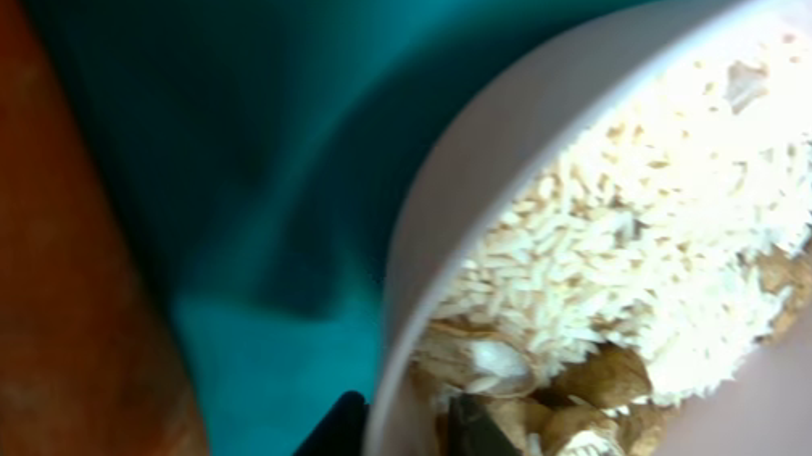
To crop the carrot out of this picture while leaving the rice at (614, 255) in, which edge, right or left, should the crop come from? left
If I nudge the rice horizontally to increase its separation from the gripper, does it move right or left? right
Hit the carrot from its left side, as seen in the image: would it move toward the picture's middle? yes
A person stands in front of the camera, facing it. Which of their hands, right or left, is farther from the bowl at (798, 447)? right
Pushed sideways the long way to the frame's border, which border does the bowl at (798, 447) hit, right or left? left
